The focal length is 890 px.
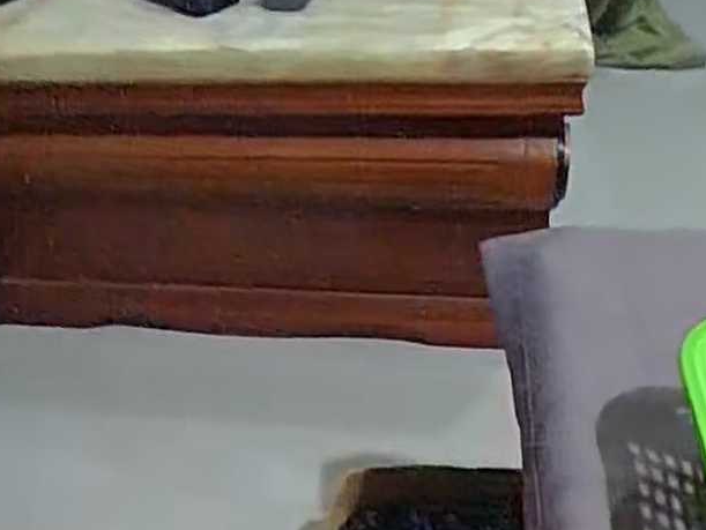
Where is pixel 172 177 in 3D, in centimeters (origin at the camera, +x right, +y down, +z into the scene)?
(-23.5, -11.5, 115.6)

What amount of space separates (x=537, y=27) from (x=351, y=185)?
0.296 meters

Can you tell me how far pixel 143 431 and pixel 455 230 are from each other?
1.630 feet

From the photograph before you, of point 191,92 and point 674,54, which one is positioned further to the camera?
point 674,54

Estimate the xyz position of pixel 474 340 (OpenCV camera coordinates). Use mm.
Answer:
(175, 109, 1299)

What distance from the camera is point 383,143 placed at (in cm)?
111.8

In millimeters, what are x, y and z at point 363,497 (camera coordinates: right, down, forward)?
(11, 242, 928)

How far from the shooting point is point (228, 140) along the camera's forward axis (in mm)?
1120

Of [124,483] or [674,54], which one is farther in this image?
[674,54]

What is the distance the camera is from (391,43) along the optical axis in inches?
41.58

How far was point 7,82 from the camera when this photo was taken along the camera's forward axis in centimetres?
111.2

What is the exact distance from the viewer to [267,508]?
115.6 centimetres

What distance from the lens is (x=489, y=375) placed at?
127.3 cm

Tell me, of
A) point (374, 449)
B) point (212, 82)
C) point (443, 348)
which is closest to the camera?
point (212, 82)

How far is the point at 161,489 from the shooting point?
3.848 feet

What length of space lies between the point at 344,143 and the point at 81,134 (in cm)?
33.7

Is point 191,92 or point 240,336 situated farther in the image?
point 240,336

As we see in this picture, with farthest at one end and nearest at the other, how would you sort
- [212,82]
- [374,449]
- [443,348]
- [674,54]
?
[674,54], [443,348], [374,449], [212,82]

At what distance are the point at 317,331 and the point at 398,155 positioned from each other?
1.108 feet

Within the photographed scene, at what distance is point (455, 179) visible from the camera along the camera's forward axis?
1145 mm

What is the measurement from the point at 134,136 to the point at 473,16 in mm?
437

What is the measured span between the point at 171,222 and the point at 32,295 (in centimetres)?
30.0

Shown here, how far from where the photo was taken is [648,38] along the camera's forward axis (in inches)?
76.81
